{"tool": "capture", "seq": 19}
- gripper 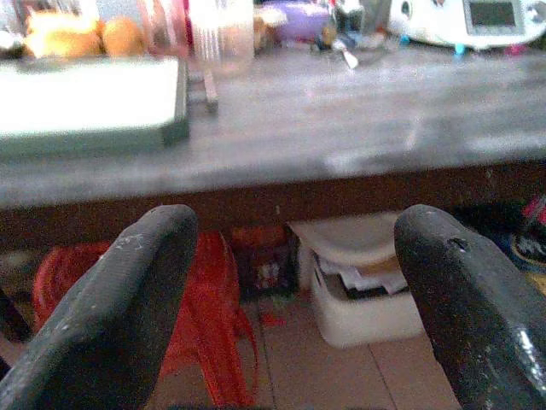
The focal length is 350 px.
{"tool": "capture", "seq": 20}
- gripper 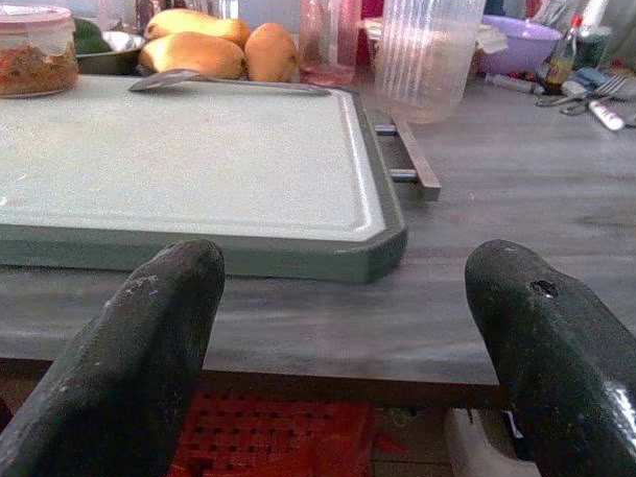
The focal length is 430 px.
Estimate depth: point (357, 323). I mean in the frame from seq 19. 34.5 inches
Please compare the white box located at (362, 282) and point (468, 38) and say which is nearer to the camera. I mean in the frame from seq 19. Point (468, 38)
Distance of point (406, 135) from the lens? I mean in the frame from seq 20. 13.2 inches
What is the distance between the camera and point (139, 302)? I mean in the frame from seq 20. 2.7 inches
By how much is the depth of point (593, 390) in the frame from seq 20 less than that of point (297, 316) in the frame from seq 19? 35.9 inches
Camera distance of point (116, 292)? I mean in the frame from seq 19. 2.4 inches
